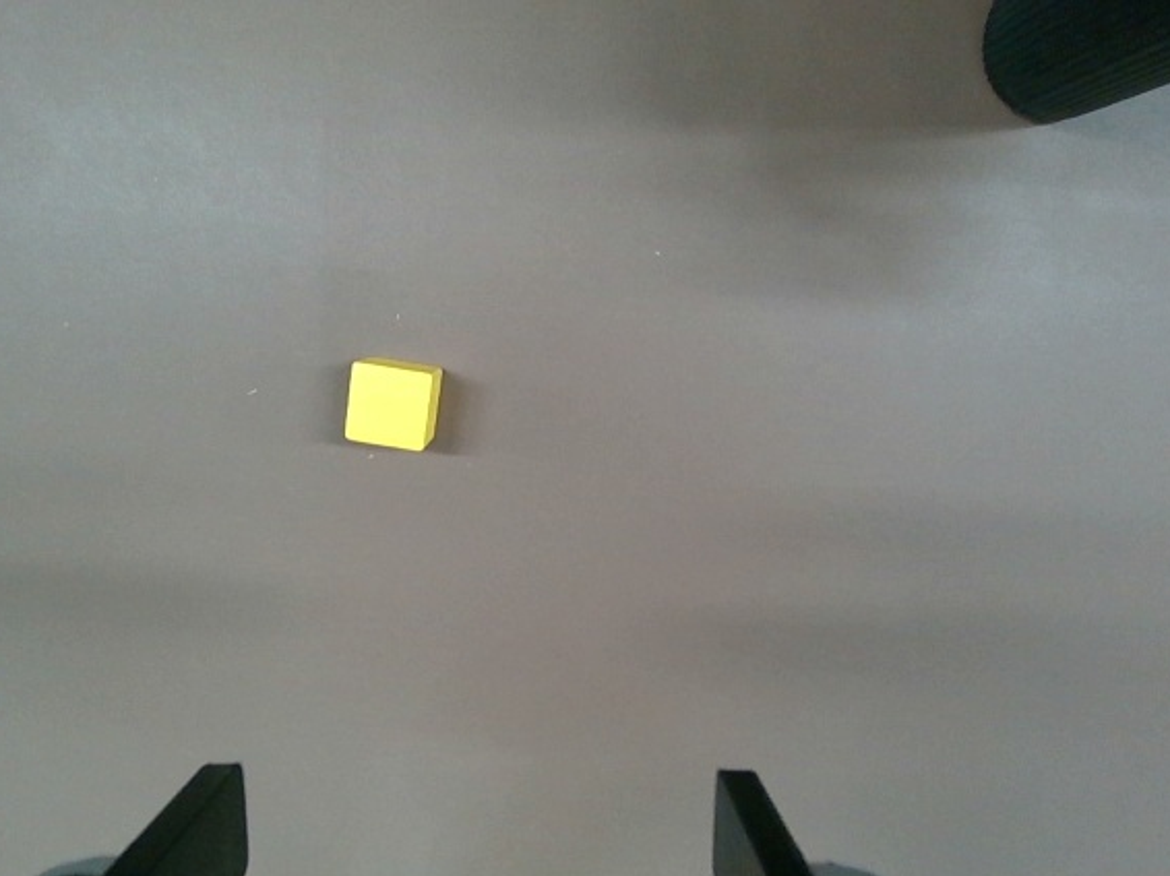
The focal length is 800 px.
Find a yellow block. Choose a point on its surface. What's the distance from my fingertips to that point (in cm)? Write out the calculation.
Where the fingertips would meet: at (487, 790), depth ≈ 16.4 cm
Yellow block: at (395, 393), depth ≈ 49.0 cm
Ahead = object depth - fingertip depth = 49.0 - 16.4 = 32.6 cm
Right of the fingertips ≈ -7.8 cm
Down from the fingertips ≈ -12.4 cm
Total distance = √(ahead² + right² + down²) = √(32.6² + (-7.8)² + (-12.4)²) = 35.7 cm
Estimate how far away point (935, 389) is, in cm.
53.2
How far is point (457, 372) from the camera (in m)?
0.534
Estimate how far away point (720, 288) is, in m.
0.519
